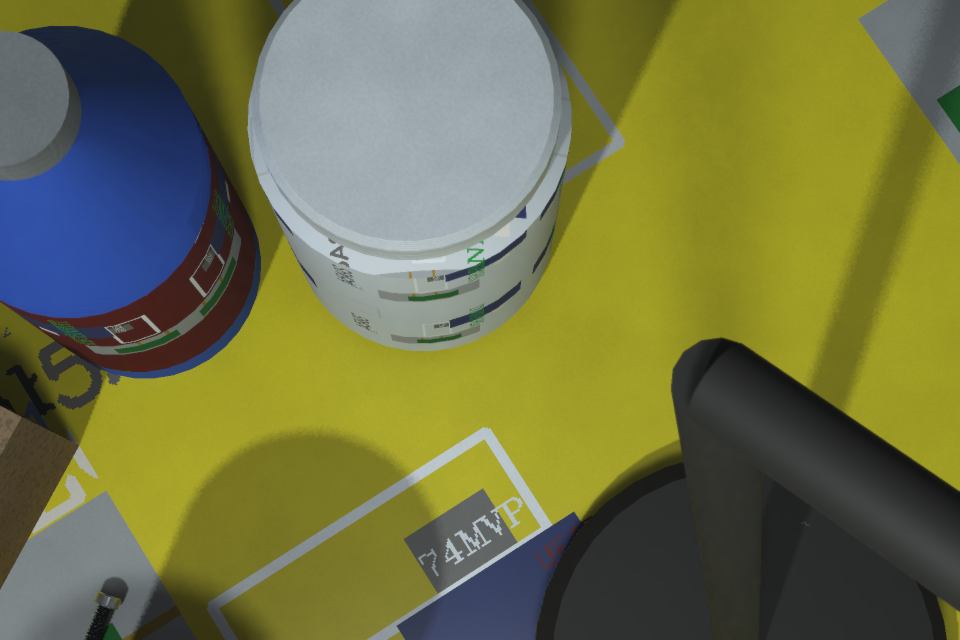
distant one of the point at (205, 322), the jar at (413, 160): the point at (205, 322)
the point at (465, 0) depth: 460 mm
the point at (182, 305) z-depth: 514 mm
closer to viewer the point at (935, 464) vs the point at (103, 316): the point at (103, 316)
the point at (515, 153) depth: 454 mm
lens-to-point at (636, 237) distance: 598 mm
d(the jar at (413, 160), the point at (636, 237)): 159 mm
